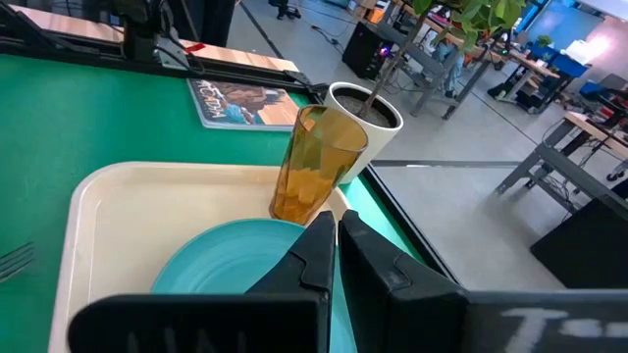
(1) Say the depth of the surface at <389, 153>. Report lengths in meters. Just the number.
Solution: 2.46
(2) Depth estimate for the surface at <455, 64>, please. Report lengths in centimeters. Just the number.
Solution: 311
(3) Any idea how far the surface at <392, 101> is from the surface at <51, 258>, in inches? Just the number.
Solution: 130
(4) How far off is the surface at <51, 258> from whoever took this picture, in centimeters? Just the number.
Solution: 30
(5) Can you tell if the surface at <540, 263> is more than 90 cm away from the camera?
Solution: yes
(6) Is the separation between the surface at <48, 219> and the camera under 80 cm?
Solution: yes
